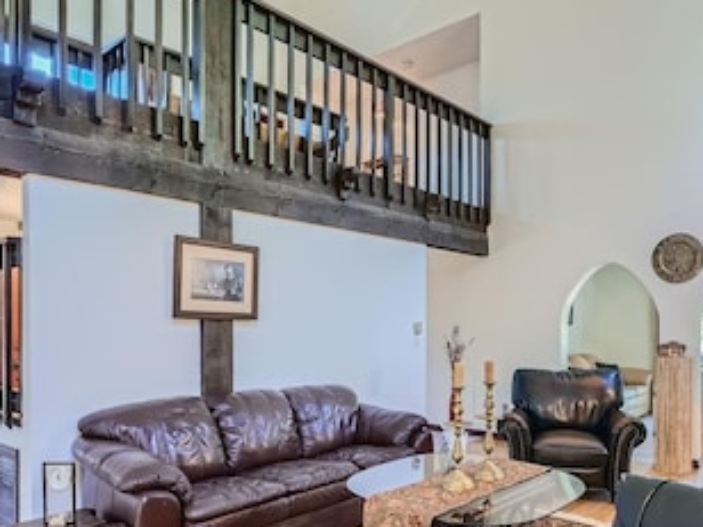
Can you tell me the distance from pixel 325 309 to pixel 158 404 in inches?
70.2

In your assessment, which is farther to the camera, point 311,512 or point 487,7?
point 487,7

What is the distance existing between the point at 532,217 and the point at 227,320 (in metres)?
3.62

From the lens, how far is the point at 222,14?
14.7 ft

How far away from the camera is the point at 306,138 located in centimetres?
483

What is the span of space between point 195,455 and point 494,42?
5503 millimetres

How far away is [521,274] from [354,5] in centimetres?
428

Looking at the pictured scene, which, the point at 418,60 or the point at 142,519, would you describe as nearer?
the point at 142,519

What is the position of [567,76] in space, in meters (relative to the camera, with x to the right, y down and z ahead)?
(2.26, -1.89, 6.33)

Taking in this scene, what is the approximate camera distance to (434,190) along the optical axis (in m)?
6.64

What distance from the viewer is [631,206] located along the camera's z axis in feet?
19.0

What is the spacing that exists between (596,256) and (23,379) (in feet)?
16.5

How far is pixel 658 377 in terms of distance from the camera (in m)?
5.18

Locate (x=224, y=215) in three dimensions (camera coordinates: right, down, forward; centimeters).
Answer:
(-86, -31, 443)

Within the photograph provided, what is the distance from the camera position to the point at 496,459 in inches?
130

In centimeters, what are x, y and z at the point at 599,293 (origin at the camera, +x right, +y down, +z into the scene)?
(365, 46, 857)

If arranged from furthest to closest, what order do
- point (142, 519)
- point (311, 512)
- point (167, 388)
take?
point (167, 388)
point (311, 512)
point (142, 519)

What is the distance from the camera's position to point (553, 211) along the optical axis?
634 cm

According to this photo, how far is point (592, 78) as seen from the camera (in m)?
6.17

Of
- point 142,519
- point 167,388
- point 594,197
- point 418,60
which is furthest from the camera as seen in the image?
point 418,60

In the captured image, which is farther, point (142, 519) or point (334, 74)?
point (334, 74)

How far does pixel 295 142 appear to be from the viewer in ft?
15.9

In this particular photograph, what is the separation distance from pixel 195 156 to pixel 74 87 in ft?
2.55
